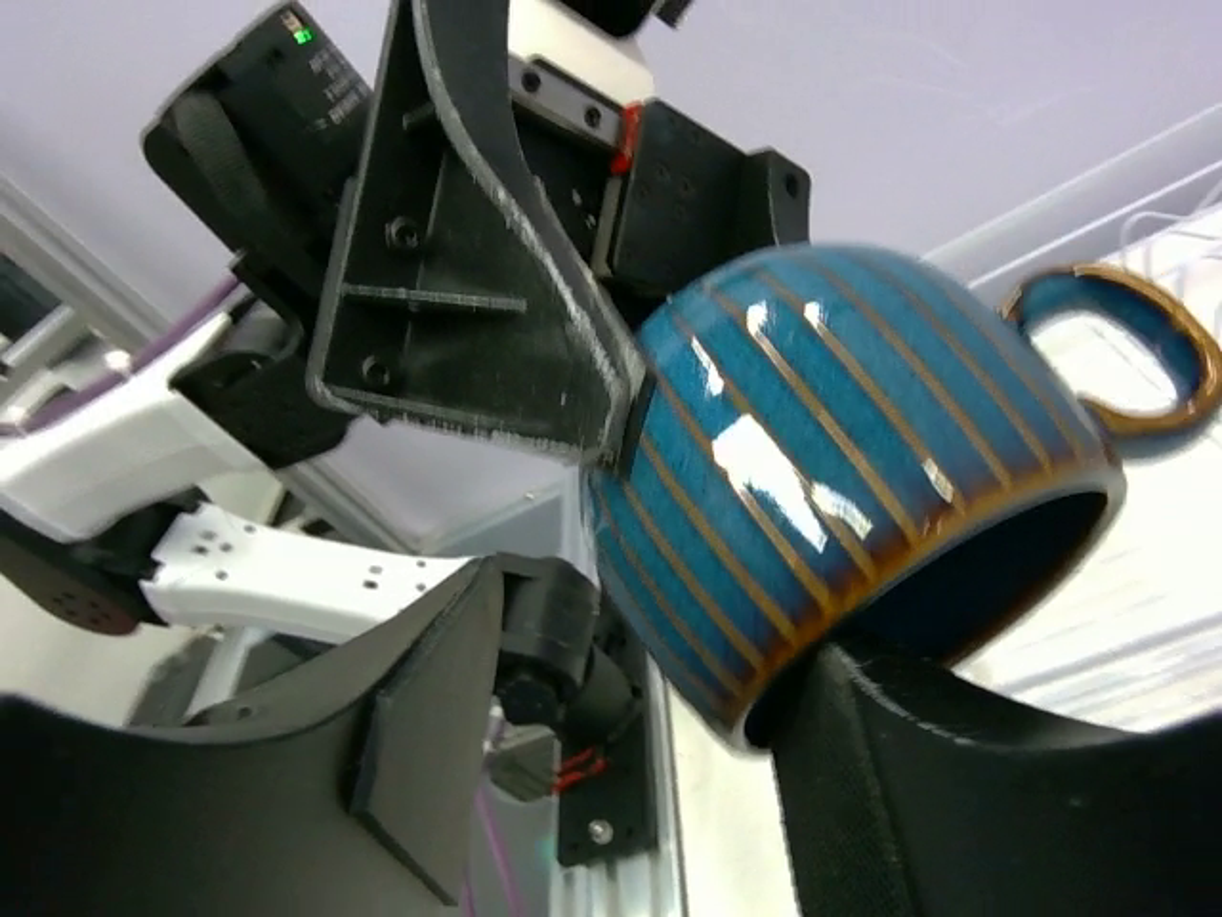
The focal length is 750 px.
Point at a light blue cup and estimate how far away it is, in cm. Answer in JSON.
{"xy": [863, 453], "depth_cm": 9.4}
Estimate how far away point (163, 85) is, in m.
0.52
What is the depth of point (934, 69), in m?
0.52
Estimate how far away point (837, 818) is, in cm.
9.0
